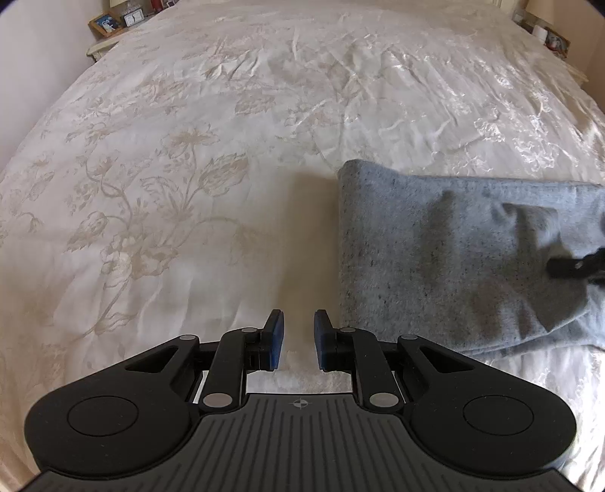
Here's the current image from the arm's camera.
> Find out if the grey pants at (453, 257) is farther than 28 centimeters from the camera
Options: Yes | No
No
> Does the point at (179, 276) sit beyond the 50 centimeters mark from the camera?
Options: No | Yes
No
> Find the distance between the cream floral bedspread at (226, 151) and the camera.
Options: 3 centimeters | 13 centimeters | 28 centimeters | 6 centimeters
28 centimeters
